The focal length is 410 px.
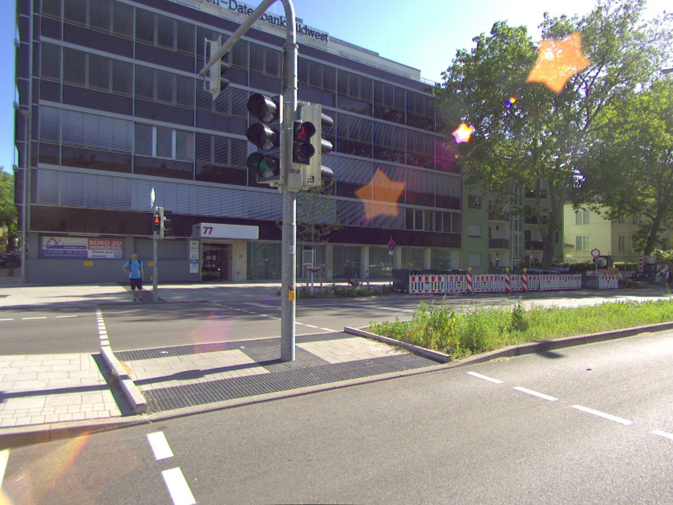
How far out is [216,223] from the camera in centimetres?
2483

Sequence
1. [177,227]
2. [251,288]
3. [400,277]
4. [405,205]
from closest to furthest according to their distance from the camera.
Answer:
[251,288] → [400,277] → [177,227] → [405,205]

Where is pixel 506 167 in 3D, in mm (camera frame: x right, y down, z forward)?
(12500, -6044, 31331)

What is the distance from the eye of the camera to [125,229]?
2379cm

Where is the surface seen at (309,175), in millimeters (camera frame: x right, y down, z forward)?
(-383, -1037, 5810)

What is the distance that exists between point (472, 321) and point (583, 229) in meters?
61.8

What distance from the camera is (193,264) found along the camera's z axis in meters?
26.3

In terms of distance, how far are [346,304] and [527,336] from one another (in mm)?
7372

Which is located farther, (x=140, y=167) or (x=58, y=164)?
(x=140, y=167)

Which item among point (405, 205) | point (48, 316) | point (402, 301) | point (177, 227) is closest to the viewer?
point (48, 316)

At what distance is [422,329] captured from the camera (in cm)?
716

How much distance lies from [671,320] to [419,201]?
27.7m

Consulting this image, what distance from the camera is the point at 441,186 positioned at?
38.6 metres

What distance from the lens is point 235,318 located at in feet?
33.0

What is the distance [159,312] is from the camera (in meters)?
11.7

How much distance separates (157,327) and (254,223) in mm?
20242

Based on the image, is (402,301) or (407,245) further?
(407,245)

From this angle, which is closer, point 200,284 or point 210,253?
point 200,284

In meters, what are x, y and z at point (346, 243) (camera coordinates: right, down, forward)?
(0.81, -0.74, 33.07)

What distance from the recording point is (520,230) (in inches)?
1831

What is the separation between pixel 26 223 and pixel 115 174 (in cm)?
518

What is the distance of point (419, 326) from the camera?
7.00m

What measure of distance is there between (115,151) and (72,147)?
2.16 m
